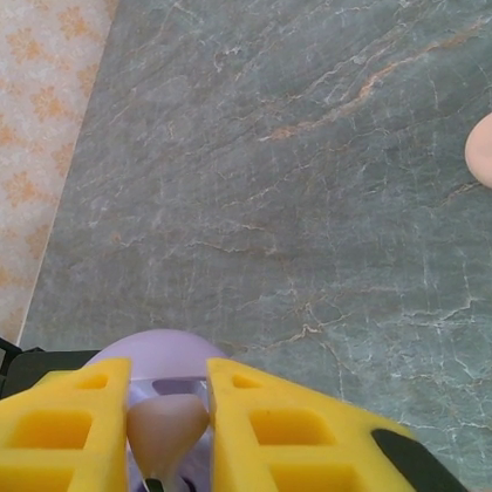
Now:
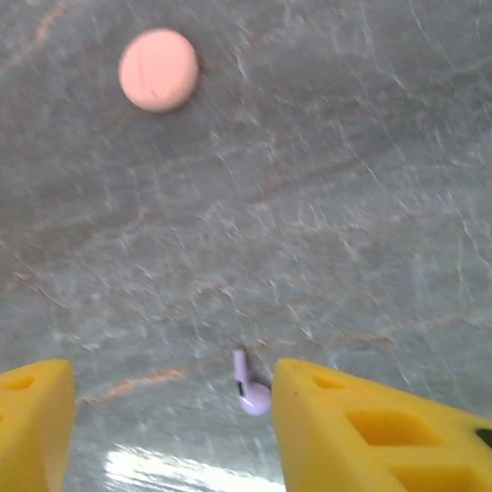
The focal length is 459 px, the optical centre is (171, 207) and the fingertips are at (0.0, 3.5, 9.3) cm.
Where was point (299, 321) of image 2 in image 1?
out of view
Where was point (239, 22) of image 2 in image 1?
out of view
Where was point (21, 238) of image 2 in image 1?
[316, 292]
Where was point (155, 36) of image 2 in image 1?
out of view
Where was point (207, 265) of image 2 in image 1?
out of view
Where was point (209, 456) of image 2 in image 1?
out of view
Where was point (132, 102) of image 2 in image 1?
[477, 178]
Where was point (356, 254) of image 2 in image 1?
out of view
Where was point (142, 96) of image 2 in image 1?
out of view
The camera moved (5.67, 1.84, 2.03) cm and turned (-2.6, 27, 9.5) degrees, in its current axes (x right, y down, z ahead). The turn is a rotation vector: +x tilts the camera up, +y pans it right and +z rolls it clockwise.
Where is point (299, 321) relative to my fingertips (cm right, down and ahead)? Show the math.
Same point in image 1: out of view, so can't triangulate
Depth ≈ 23.9 cm
Right of the camera = (x − centre x) × depth / focal length = (299 − 171) × 23.9 / 459 = 6.7 cm
Down from the camera = (y − centre y) × depth / focal length = (321 − 207) × 23.9 / 459 = 5.9 cm
From the fingertips = (right, down, depth) − fingertips = (6.7, 5.9, 23.9) − (0.0, 3.5, 9.3) = (6.7, 2.4, 14.6) cm
Is that point where the fingertips would close? no
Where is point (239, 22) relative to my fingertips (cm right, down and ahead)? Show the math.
Same point in image 1: out of view, so can't triangulate
Depth ≈ 27.4 cm
Right of the camera = (x − centre x) × depth / focal length = (239 − 171) × 27.4 / 459 = 4.1 cm
Down from the camera = (y − centre y) × depth / focal length = (22 − 207) × 27.4 / 459 = -11.0 cm
From the fingertips = (right, down, depth) − fingertips = (4.1, -11.0, 27.4) − (0.0, 3.5, 9.3) = (4.1, -14.5, 18.1) cm
Is that point where the fingertips would close? no
